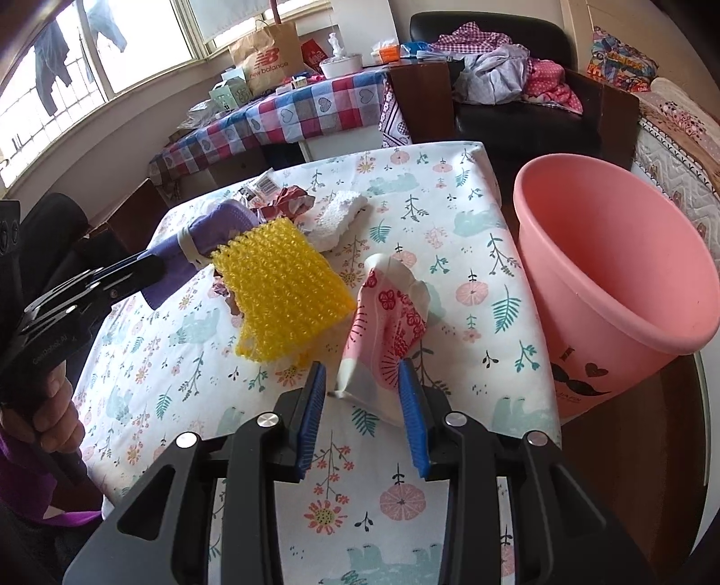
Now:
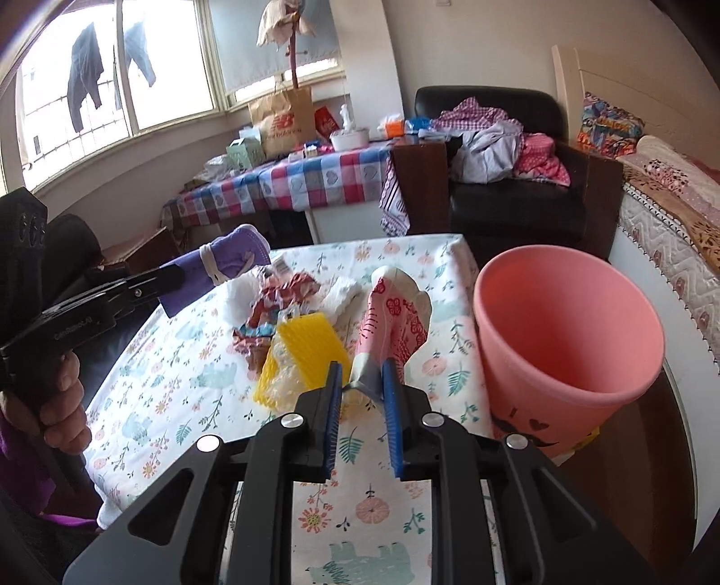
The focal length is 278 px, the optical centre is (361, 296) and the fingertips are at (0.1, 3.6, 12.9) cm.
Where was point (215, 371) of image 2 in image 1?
[196, 322]
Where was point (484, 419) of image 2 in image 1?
[545, 365]
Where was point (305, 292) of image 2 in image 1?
[295, 208]
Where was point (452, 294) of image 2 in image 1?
[481, 203]
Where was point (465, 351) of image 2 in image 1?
[511, 272]
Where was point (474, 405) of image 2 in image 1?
[531, 345]
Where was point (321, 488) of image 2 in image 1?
[331, 473]
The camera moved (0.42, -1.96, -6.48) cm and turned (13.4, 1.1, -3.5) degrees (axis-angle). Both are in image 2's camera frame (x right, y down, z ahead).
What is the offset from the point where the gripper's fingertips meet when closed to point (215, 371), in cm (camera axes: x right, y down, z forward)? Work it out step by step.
Match in image 1: (196, 322)
Lens distortion: large, but it has little effect on this depth
Corrected for the turn = (196, 322) rotated by (-13.4, -1.1, 3.5) degrees = (177, 380)
Disparity in x = 177 - 215 = -38 px
Pixels from centre = 177 - 361 = -184 px
Depth = (focal length * move right - pixels from centre * move ahead) / disparity = (278 * 0.42 - (-184) * (-6.48)) / (-38) = (116.76 - 1192.32) / (-38) = -1075.56 / (-38) = 28.3 cm
Right of the camera ~ -17.0 cm
Down from the camera ~ 8.7 cm
From the fingertips = (right, down, depth) - fingertips = (-17.0, 8.7, 28.3) - (0.1, 3.6, 12.9) = (-17.1, 5.1, 15.4) cm
Between the fingers? no
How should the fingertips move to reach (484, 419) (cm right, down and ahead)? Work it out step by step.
Match in image 1: (545, 365)
Lens distortion: too large to triangulate
Depth ~ 18.0 cm
Right of the camera ~ 9.3 cm
Down from the camera ~ 9.3 cm
From the fingertips = (right, down, depth) - fingertips = (9.3, 9.3, 18.0) - (0.1, 3.6, 12.9) = (9.2, 5.7, 5.1) cm
Between the fingers? no
